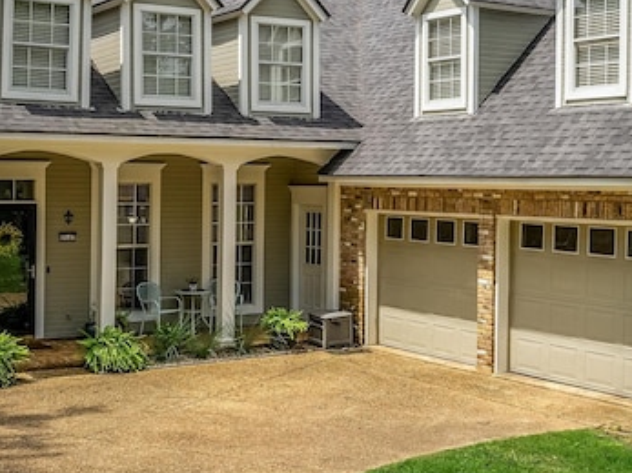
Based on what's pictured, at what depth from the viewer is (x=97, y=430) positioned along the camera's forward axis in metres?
12.4

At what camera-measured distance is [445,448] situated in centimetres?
1159

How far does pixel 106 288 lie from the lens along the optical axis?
54.3 ft

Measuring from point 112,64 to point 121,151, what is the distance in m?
1.65

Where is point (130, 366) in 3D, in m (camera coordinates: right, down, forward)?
(-2.69, 1.88, 16.09)

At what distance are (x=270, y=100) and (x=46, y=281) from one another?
483 cm

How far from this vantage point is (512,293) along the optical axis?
15676 mm

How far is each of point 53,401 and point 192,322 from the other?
4.77 m

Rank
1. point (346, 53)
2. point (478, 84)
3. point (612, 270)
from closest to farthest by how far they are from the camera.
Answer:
point (612, 270) → point (478, 84) → point (346, 53)

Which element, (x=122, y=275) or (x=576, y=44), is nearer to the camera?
(x=576, y=44)

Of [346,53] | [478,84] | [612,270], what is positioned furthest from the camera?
[346,53]

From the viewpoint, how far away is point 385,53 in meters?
20.8

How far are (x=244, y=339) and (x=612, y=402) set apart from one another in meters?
6.34

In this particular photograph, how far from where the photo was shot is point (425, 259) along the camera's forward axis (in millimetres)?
17435

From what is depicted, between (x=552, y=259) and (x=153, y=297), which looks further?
(x=153, y=297)

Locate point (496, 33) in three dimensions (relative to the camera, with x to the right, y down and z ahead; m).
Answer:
(2.83, -3.18, 16.92)

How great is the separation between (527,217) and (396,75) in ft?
18.6

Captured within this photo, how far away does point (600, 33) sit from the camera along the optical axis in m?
14.7

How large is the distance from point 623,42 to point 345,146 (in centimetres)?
570

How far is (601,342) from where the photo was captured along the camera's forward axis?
14.4m

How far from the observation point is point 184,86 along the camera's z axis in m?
17.6

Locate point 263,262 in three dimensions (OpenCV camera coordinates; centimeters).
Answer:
(-98, 49, 2039)

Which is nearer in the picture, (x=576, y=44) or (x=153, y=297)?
(x=576, y=44)
